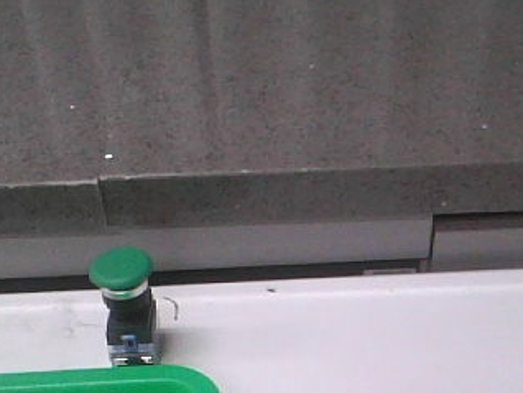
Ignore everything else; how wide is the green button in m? 0.037m.
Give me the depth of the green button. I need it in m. 0.488m.
